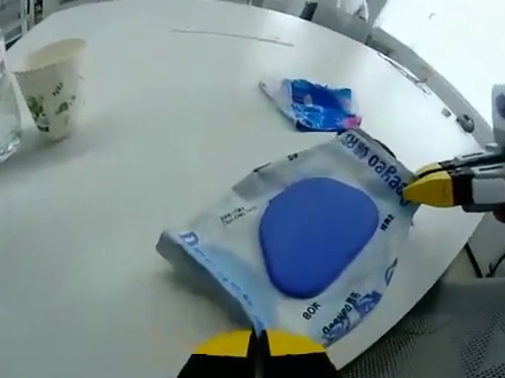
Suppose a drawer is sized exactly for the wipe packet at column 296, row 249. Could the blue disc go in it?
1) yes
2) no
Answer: 1) yes
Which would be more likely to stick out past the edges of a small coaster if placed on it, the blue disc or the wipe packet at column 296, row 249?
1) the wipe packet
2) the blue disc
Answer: 1) the wipe packet
